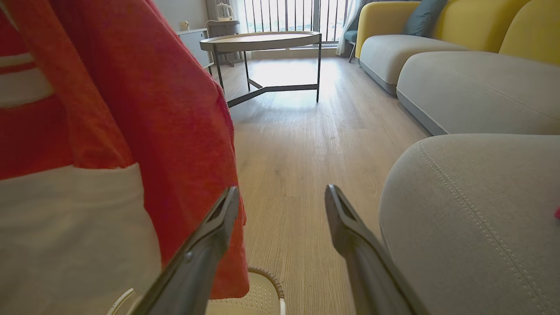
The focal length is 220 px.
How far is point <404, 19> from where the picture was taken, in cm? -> 209.1
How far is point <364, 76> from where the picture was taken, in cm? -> 209.7
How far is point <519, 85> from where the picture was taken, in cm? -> 63.7
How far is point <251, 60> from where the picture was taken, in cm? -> 323.6
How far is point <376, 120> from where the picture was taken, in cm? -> 127.0
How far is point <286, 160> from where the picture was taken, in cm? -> 99.4
